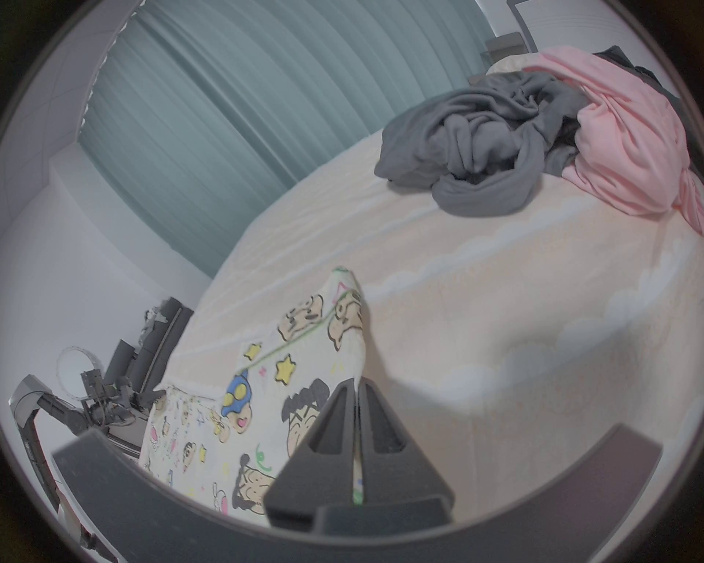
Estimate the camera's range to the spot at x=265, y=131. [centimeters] 97.5
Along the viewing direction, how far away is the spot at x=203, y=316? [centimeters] 44.0
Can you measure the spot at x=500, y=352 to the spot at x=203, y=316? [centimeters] 61.0
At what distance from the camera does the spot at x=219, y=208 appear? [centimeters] 138.6
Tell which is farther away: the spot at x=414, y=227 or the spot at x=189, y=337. spot at x=189, y=337
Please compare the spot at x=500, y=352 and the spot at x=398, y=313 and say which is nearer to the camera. spot at x=500, y=352
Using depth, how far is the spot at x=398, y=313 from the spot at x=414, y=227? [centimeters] 8.6
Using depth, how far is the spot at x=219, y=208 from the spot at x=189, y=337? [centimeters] 141.8
